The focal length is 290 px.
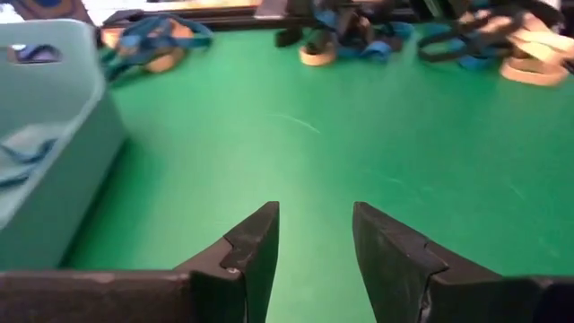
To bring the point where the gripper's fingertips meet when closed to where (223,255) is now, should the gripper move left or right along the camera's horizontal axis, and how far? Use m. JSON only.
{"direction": "left", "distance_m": 0.025}

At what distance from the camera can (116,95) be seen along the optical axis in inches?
15.77

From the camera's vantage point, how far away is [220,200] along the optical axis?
0.270m

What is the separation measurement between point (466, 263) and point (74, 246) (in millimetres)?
291

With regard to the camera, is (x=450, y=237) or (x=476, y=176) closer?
(x=450, y=237)

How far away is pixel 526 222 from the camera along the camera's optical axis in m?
0.236

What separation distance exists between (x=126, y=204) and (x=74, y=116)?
0.507 ft

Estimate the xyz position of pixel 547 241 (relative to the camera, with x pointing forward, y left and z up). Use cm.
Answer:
(22.4, -20.1, -6.1)

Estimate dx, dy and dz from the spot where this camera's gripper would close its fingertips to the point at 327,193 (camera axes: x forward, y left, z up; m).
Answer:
(0.159, -0.025, -0.008)

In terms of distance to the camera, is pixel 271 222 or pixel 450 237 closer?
pixel 271 222

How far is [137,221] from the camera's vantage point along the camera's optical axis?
259 mm

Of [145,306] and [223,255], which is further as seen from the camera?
[223,255]

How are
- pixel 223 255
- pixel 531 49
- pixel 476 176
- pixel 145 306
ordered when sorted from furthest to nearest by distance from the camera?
pixel 531 49 > pixel 476 176 > pixel 223 255 > pixel 145 306

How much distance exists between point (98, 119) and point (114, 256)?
0.124m

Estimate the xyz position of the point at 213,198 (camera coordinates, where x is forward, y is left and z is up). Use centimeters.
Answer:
(27.1, 7.1, -3.2)

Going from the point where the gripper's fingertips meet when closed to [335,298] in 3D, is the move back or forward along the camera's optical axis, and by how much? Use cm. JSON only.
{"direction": "forward", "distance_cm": 9.6}

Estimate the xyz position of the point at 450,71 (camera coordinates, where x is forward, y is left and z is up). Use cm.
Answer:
(39.4, -22.0, 12.7)

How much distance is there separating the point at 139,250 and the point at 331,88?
0.287 m

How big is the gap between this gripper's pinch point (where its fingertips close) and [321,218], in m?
0.145

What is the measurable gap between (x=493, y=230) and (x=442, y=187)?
0.169 ft

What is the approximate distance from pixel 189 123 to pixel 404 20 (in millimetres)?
409

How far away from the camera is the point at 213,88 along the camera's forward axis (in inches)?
15.66

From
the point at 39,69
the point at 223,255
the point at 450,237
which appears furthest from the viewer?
the point at 39,69

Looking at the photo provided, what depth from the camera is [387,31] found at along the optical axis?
1.487ft

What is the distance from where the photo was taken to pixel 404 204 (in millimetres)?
255

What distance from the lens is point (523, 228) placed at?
233 mm

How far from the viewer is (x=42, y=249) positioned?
0.679 feet
